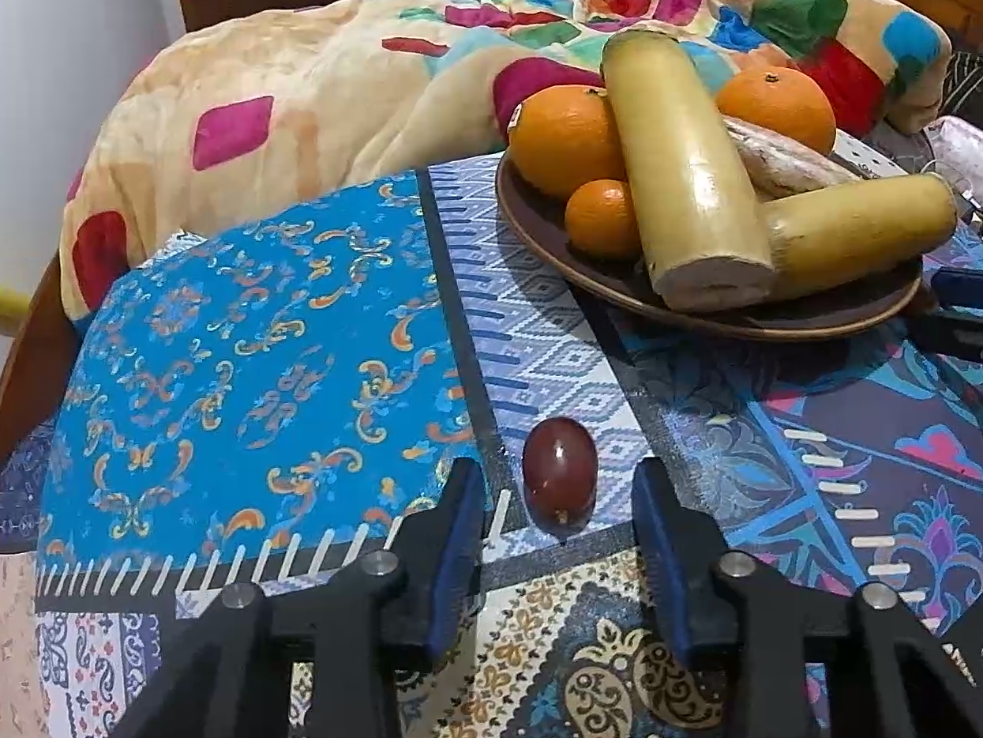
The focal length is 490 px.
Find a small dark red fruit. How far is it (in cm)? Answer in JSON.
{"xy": [560, 478], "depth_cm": 11.4}
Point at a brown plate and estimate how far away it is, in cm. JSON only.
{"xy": [560, 247], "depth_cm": 16.7}
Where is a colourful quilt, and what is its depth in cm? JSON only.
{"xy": [370, 77], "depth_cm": 39.6}
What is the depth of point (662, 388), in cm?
14.7
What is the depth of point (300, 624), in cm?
6.2
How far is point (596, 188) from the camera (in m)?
0.158
